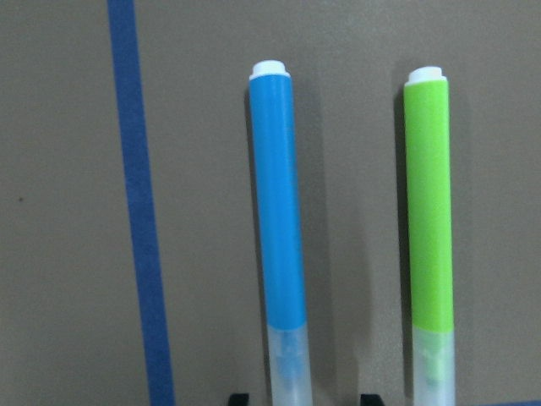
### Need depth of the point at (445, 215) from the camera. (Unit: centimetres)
The depth is 14.2 centimetres.

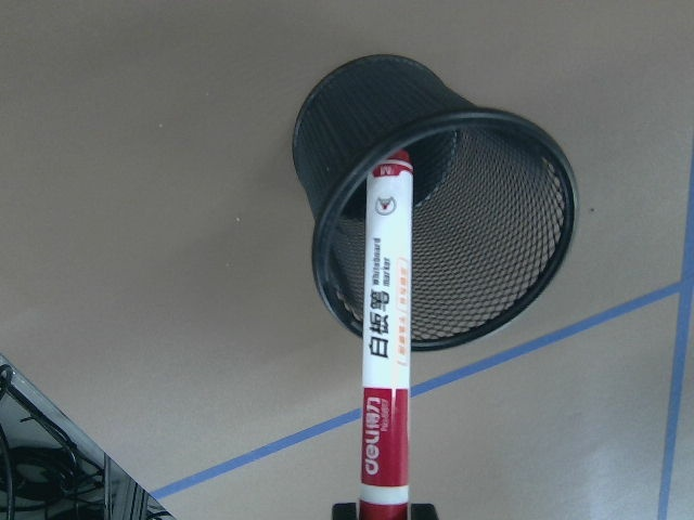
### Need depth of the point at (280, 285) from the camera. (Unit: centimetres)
The depth is 29.3 centimetres.

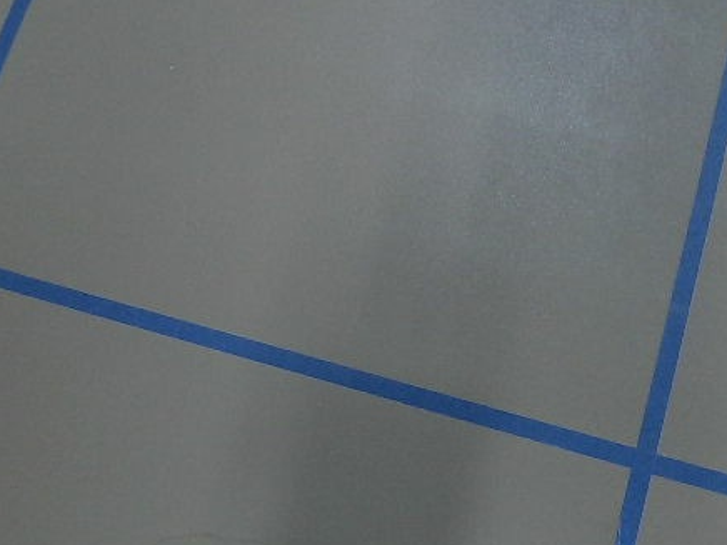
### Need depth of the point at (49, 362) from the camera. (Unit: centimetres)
The depth is 42.0 centimetres.

